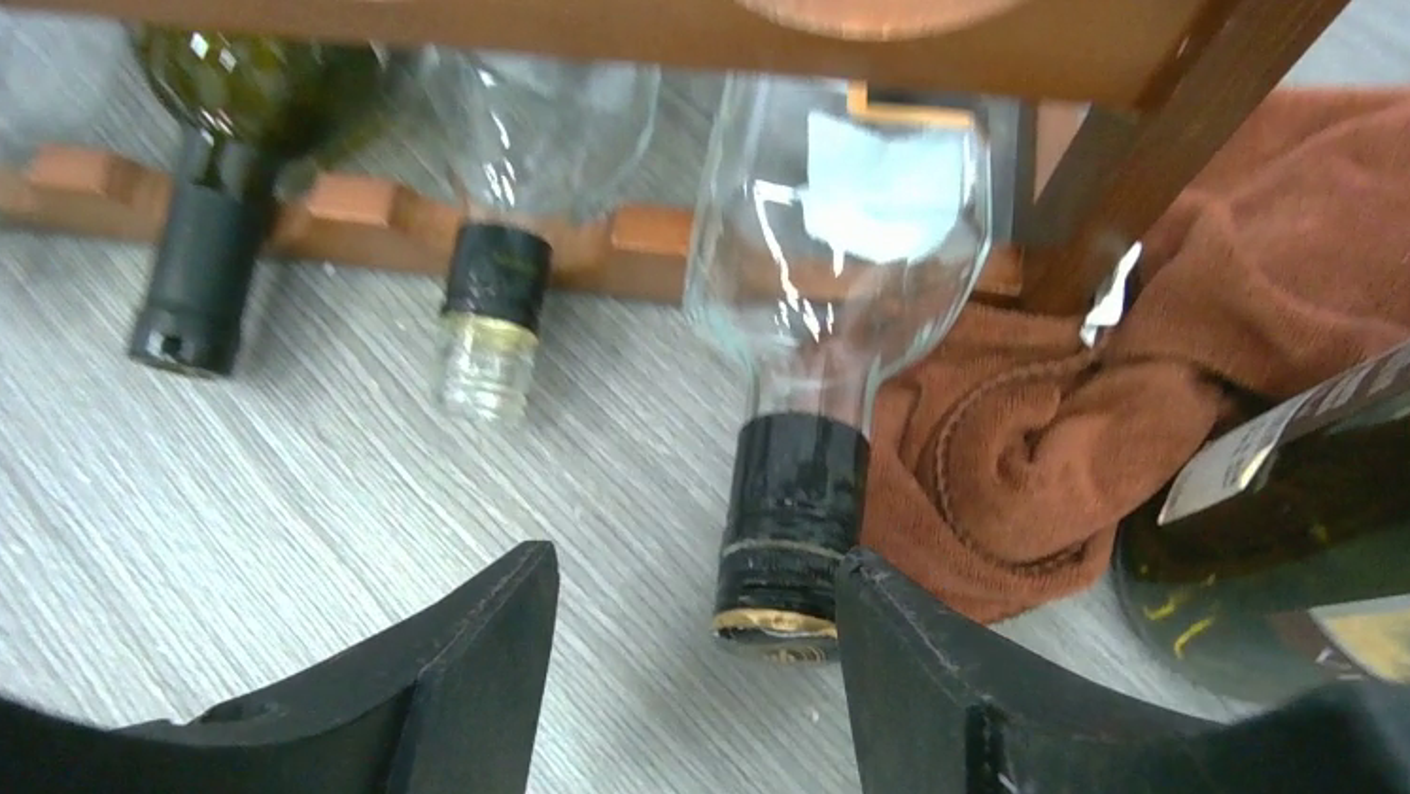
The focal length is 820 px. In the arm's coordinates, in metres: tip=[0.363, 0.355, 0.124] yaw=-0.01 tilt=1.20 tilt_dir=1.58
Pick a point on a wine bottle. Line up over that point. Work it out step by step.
Wine bottle: at (552, 118)
Going straight down, the gripper lands at: (707, 633)
Error right in the image ≈ -0.041 m
Error up in the image ≈ 0.132 m
Image right, in the arm's axes = (cos(yaw), sin(yaw)) = (cos(-0.01), sin(-0.01)) = (1.000, -0.010)
Image up, in the arm's axes = (-sin(yaw), cos(yaw)) = (0.010, 1.000)
Move = error right * image right + error up * image up = -0.041 * (1.000, -0.010) + 0.132 * (0.010, 1.000) = (-0.040, 0.132) m
New position = tip + move = (0.363, 0.355) + (-0.040, 0.132) = (0.323, 0.487) m
Length of the move = sqrt((-0.040)^2 + 0.132^2) = 0.138 m
Lined up already (within 0.02 m)? 0.138 >= 0.02, so no
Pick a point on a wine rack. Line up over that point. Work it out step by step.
Wine rack: at (1169, 65)
Going straight down, the gripper lands at: (707, 633)
Error right in the image ≈ 0.084 m
Error up in the image ≈ 0.081 m
Image right, in the arm's axes = (cos(yaw), sin(yaw)) = (cos(-0.01), sin(-0.01)) = (1.000, -0.010)
Image up, in the arm's axes = (-sin(yaw), cos(yaw)) = (0.010, 1.000)
Move = error right * image right + error up * image up = 0.084 * (1.000, -0.010) + 0.081 * (0.010, 1.000) = (0.085, 0.080) m
New position = tip + move = (0.363, 0.355) + (0.085, 0.080) = (0.448, 0.435) m
Length of the move = sqrt(0.085^2 + 0.080^2) = 0.117 m
Lined up already (within 0.02 m)? 0.117 >= 0.02, so no
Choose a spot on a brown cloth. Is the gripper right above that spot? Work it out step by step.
Brown cloth: at (1337, 237)
Going straight down, the gripper lands at: (707, 633)
Error right in the image ≈ 0.173 m
Error up in the image ≈ 0.099 m
Image right, in the arm's axes = (cos(yaw), sin(yaw)) = (cos(-0.01), sin(-0.01)) = (1.000, -0.010)
Image up, in the arm's axes = (-sin(yaw), cos(yaw)) = (0.010, 1.000)
Move = error right * image right + error up * image up = 0.173 * (1.000, -0.010) + 0.099 * (0.010, 1.000) = (0.174, 0.097) m
New position = tip + move = (0.363, 0.355) + (0.174, 0.097) = (0.537, 0.452) m
Length of the move = sqrt(0.174^2 + 0.097^2) = 0.199 m
Lined up (within 0.02 m)? 0.199 >= 0.02, so no
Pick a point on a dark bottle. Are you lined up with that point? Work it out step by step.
Dark bottle: at (273, 99)
Going straight down, the gripper lands at: (707, 633)
Error right in the image ≈ -0.137 m
Error up in the image ≈ 0.160 m
Image right, in the arm's axes = (cos(yaw), sin(yaw)) = (cos(-0.01), sin(-0.01)) = (1.000, -0.010)
Image up, in the arm's axes = (-sin(yaw), cos(yaw)) = (0.010, 1.000)
Move = error right * image right + error up * image up = -0.137 * (1.000, -0.010) + 0.160 * (0.010, 1.000) = (-0.135, 0.161) m
New position = tip + move = (0.363, 0.355) + (-0.135, 0.161) = (0.228, 0.516) m
Length of the move = sqrt((-0.135)^2 + 0.161^2) = 0.210 m
Lined up (within 0.02 m)? 0.210 >= 0.02, so no
